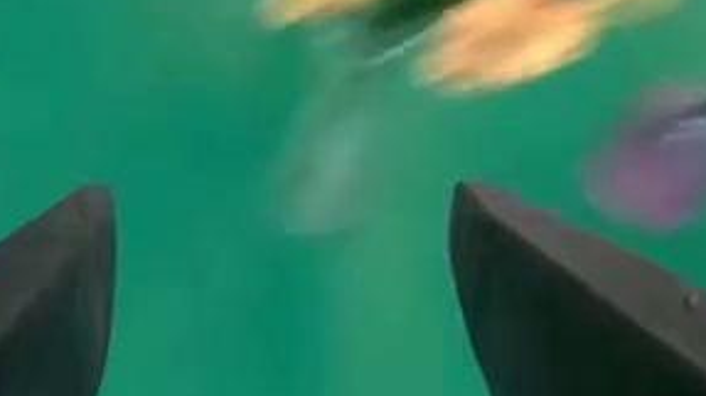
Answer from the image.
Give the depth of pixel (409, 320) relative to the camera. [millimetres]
479
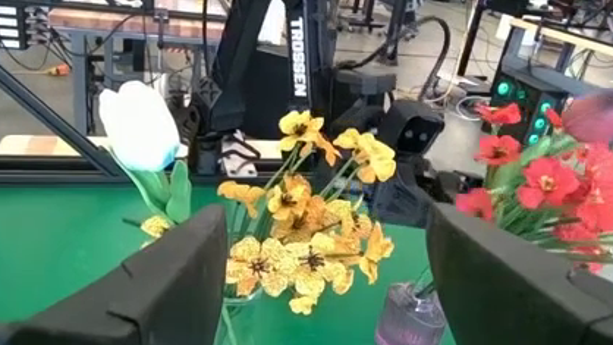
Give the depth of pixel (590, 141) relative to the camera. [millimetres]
326
